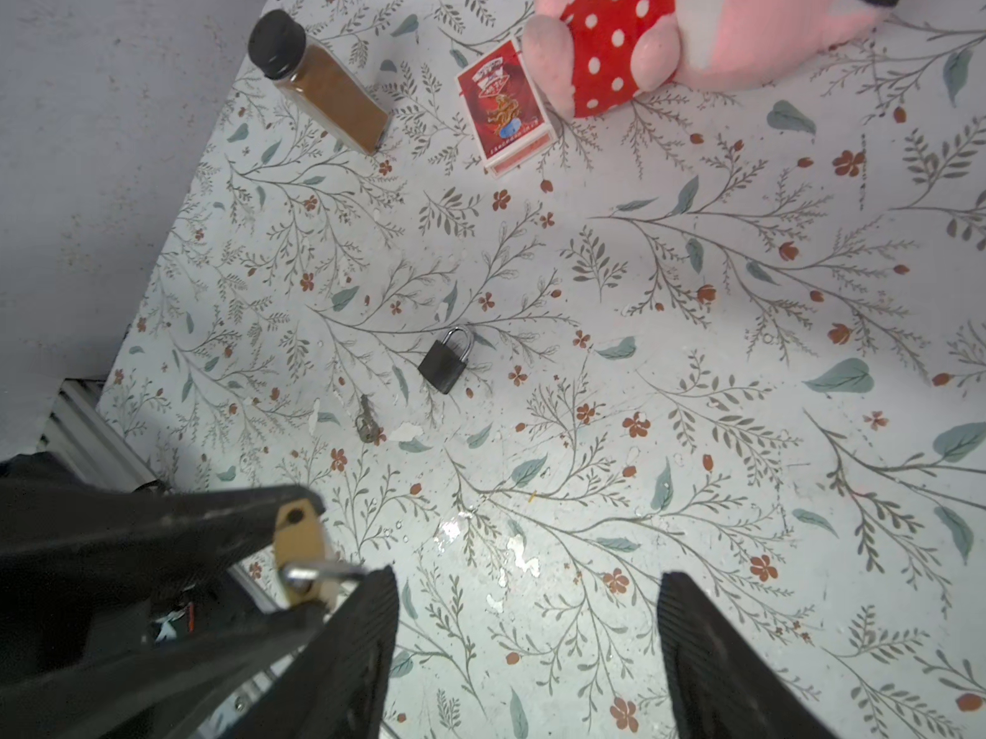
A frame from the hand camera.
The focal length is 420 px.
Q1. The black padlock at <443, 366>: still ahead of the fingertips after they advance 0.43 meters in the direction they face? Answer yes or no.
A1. No

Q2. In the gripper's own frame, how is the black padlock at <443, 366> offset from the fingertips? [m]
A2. Left 0.06 meters, then down 0.07 meters, then forward 0.23 meters

